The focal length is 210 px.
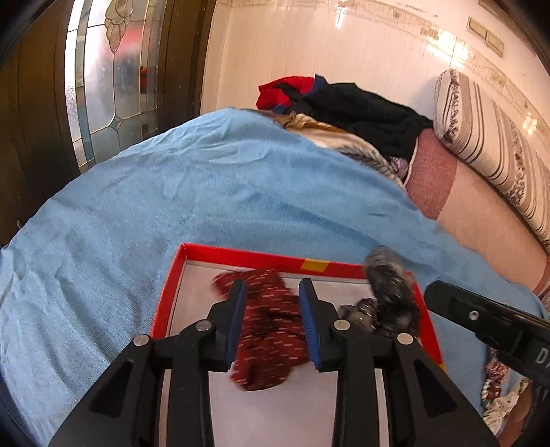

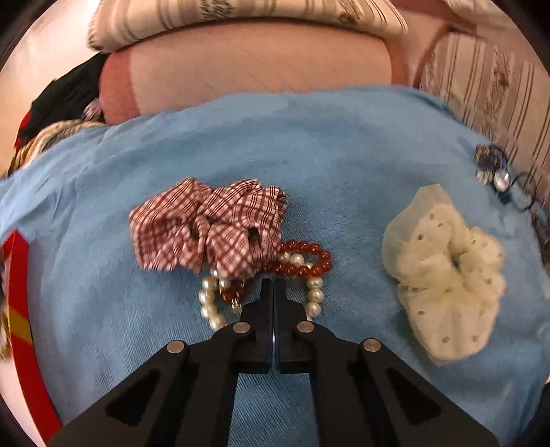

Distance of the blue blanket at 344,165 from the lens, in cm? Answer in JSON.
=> {"value_cm": 18.5}
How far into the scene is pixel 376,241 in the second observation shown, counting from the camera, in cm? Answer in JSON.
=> {"value_cm": 14.1}
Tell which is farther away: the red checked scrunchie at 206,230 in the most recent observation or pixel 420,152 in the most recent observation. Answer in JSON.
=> {"value": "pixel 420,152 in the most recent observation"}
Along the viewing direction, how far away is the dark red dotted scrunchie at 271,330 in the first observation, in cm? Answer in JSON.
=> {"value_cm": 13.7}
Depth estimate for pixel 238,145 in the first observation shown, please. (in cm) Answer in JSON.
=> {"value_cm": 38.0}
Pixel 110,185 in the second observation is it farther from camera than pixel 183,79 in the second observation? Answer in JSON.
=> {"value": false}
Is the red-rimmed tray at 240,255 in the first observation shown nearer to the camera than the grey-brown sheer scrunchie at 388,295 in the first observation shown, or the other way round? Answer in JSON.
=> {"value": "grey-brown sheer scrunchie"}
